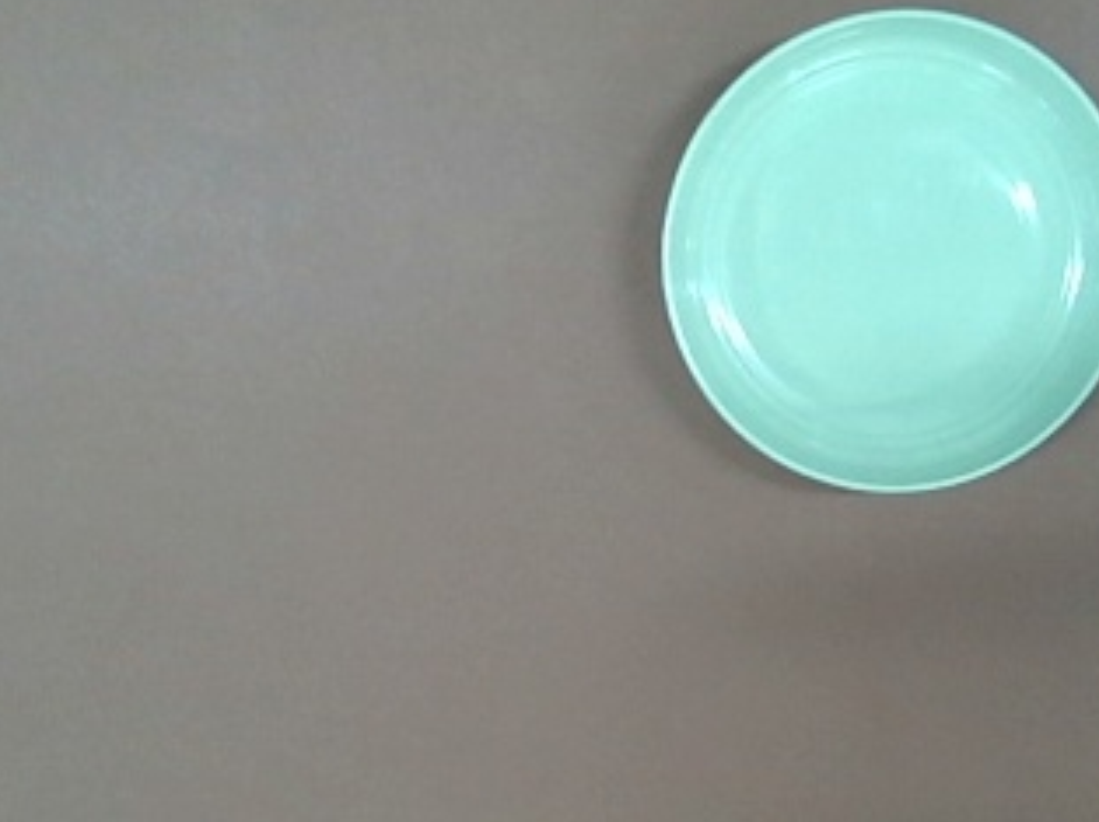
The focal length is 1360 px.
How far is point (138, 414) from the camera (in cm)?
60.4
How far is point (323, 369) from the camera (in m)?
0.601
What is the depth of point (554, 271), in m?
0.594
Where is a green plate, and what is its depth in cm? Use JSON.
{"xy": [901, 229], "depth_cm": 58.8}
